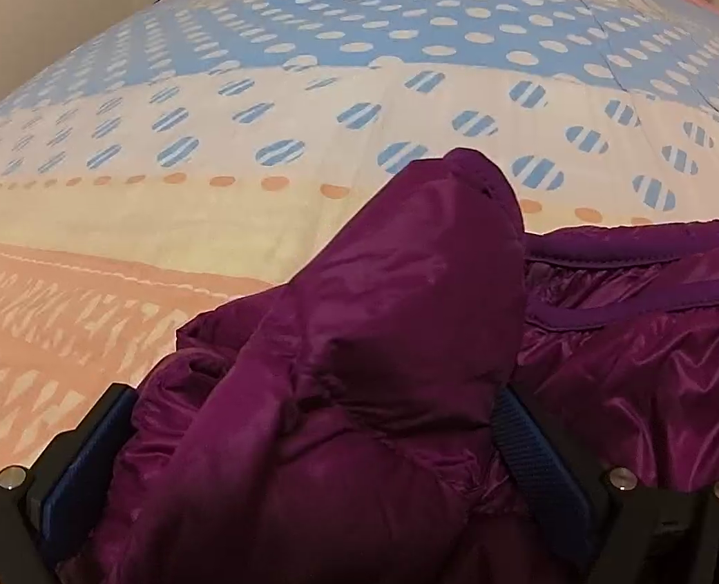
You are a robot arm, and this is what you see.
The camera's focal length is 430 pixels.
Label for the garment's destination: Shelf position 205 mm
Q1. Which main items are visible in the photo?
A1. Purple puffy fabric item, patterned bedding, gripper jaws

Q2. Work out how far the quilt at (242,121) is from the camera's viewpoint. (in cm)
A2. 26.0 cm

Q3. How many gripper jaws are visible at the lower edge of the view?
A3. Two gripper jaws are visible.

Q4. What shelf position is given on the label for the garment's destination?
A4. The label gives a shelf position of 205 mm.

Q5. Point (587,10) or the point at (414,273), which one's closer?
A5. the point at (414,273)

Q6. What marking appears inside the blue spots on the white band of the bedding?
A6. The blue spots are marked with diagonal white stripes.

